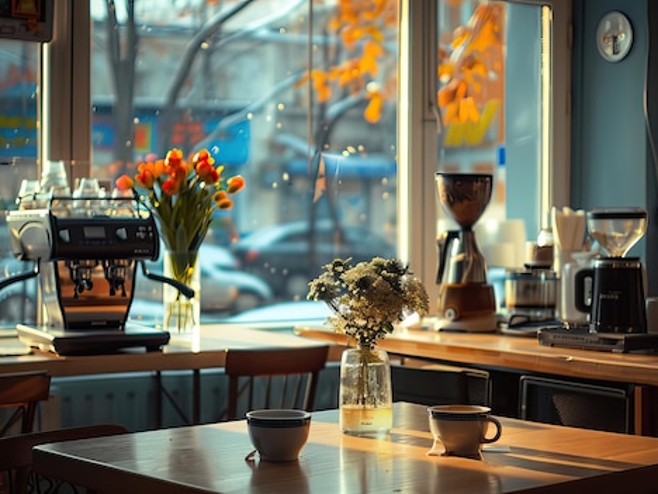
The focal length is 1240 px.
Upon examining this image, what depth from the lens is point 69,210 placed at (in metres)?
3.53

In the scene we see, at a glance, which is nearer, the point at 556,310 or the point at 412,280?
the point at 412,280

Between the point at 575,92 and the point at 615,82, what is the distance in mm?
206

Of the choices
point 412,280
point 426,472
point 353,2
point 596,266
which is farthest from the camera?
point 353,2

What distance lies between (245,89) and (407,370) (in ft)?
4.15

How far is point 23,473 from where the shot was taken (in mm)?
2251

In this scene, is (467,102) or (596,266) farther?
(467,102)

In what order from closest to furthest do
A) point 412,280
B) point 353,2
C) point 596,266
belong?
point 412,280 → point 596,266 → point 353,2

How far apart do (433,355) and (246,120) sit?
3.89 ft

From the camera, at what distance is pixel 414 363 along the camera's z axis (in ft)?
11.9

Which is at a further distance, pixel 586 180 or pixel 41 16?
pixel 586 180

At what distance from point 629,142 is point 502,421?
2.43 meters

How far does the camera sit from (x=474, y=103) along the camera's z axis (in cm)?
469

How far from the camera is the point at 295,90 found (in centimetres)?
434

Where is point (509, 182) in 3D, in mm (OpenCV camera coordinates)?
(711, -255, 4866)

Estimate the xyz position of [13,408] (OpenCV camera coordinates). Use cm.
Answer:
(-93, 48, 366)

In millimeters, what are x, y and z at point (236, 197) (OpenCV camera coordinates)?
(-316, -169, 4239)

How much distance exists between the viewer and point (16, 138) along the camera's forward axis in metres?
3.84

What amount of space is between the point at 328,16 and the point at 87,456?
8.64ft

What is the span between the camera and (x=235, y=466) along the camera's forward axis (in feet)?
6.53

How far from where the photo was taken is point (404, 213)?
15.0ft

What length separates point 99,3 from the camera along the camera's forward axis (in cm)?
395

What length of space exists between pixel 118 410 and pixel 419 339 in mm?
1018
